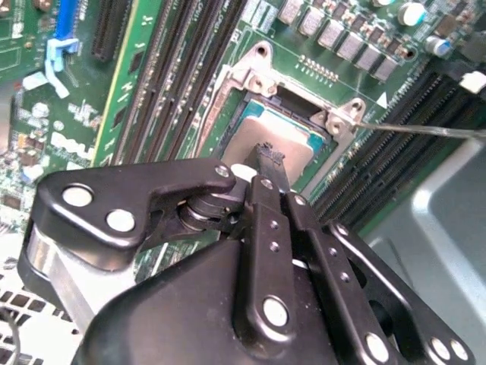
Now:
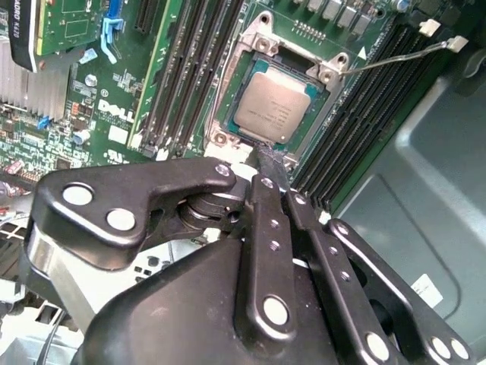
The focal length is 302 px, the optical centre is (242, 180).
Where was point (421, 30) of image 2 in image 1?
[462, 84]
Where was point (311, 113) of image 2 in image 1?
[313, 165]
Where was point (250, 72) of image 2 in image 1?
[241, 115]
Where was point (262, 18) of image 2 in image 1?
[258, 50]
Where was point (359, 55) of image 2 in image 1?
[378, 102]
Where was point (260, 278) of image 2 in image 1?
on the gripper
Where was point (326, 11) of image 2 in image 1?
[341, 49]
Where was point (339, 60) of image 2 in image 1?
[353, 106]
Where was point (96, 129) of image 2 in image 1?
[50, 165]
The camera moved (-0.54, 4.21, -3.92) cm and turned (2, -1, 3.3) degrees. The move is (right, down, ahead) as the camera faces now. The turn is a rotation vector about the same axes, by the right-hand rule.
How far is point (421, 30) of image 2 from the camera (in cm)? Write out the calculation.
In image 1: (462, 84)
Lens distortion: small
With the camera's turn undone = (462, 84) rotated by (-2, 1, -3.3) degrees = (462, 82)
Disparity in y = 82 - 30 = 52 px
Pixels from centre = 82 - 180 = -98 px
Depth = (focal length * move down - pixels from centre * move ahead) / disparity = (302 * 4.21 - (-98) * (-3.92)) / 52 = (1271.42 - 384.16) / 52 = 887.26 / 52 = 17.1 cm
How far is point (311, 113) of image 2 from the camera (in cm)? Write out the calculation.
In image 1: (313, 165)
Lens distortion: small
With the camera's turn undone = (313, 165) rotated by (-2, 1, -3.3) degrees = (318, 171)
Disparity in y = 171 - 113 = 58 px
Pixels from centre = 171 - 180 = -9 px
Depth = (focal length * move down - pixels from centre * move ahead) / disparity = (302 * 4.21 - (-9) * (-3.92)) / 58 = (1271.42 - 35.28) / 58 = 1236.14 / 58 = 21.3 cm
